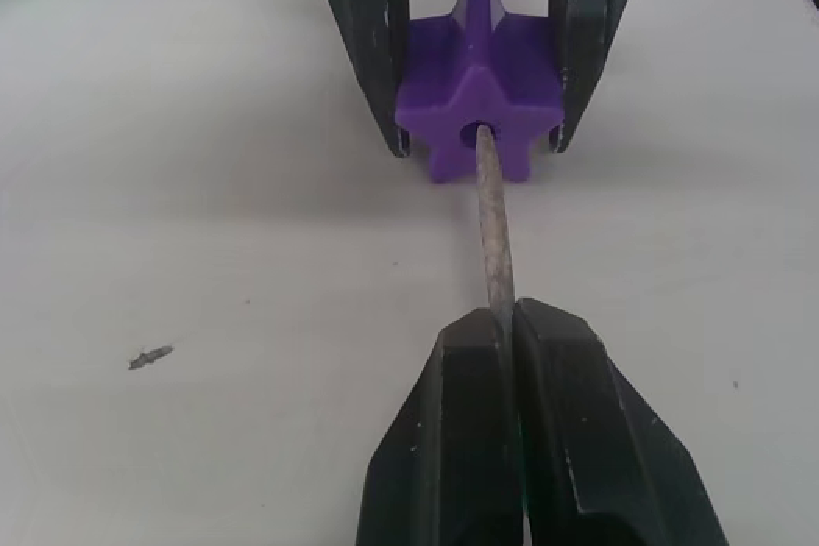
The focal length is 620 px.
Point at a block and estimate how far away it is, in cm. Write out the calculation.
Location: (479, 81)
Opposite edges: (404, 78), (559, 78)
Size in pixels = 559 - 404 = 155 px
Physical size ≈ 2.9 cm
Depth = focal length · physical size / size in pixels = 620 · 2.9 / 155 = 11.6 cm
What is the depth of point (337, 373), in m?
0.104
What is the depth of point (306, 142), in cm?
13.4
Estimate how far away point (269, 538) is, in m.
0.089
